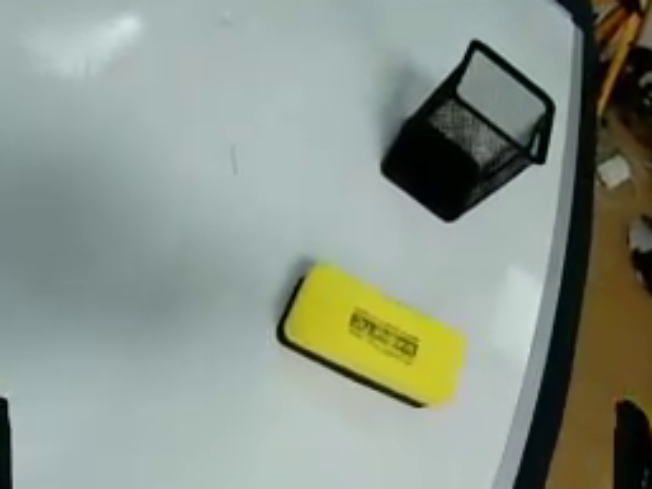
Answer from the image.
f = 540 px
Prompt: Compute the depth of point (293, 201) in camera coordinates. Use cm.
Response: Somewhere near 34.8 centimetres.

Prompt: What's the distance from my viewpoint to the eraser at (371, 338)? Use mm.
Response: The eraser at (371, 338) sits about 301 millimetres away.

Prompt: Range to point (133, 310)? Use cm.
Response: The camera is 27.8 centimetres from point (133, 310).

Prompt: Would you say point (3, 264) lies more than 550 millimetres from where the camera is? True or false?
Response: false

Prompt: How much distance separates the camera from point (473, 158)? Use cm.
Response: It's roughly 34.1 centimetres from the lens.

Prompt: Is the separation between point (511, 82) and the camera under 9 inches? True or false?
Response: false

